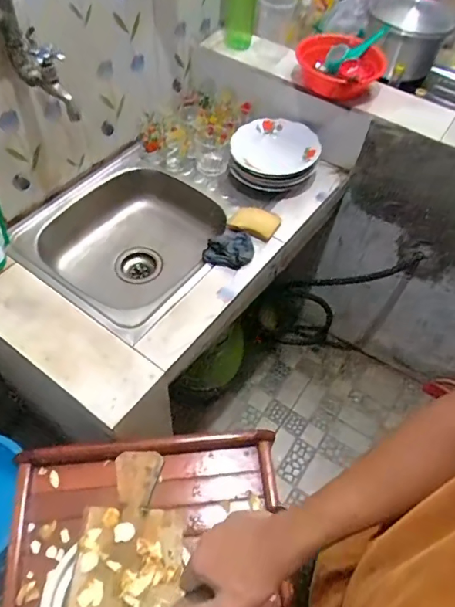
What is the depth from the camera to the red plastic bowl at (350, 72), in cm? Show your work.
Edges: (296, 60), (387, 60)
True size across the line of sight ~ 21.8 cm
Size in the image = 387 - 296 = 91 px
Focal length ~ 460 px
Distance from the camera = focal length * true size / size in the image = 460 * 21.8 / 91 = 110.2 cm
